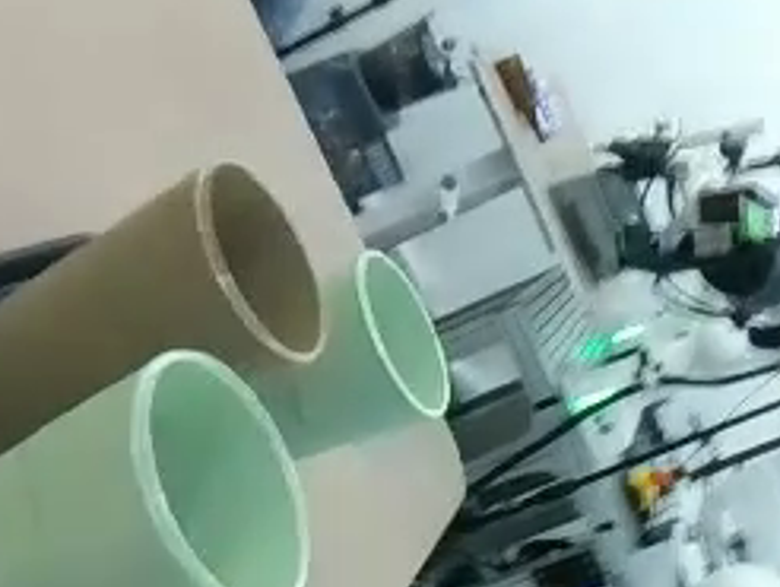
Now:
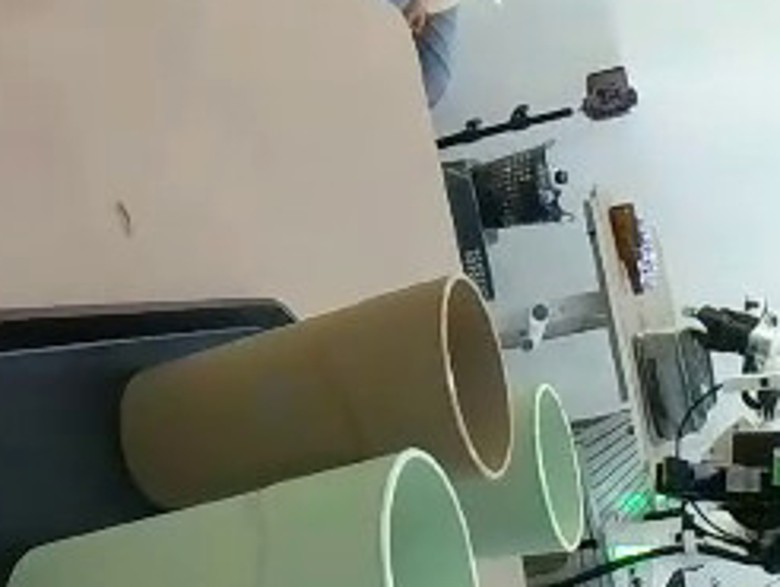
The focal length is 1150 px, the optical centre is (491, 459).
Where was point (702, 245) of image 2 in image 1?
[601, 79]
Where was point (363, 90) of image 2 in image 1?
[167, 2]
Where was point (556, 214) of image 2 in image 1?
[451, 82]
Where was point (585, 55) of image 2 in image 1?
out of view
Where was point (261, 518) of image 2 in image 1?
[31, 462]
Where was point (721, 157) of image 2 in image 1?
out of view
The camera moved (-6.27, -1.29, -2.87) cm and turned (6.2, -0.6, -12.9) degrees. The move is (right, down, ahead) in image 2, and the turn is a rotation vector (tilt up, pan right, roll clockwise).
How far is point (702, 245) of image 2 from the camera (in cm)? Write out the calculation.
Match in image 1: (601, 79)
Lens distortion: too large to triangulate
Depth by eye ≈ 323.1 cm
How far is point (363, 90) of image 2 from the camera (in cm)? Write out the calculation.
Match in image 1: (167, 2)
Lens distortion: too large to triangulate
Depth by eye ≈ 87.7 cm
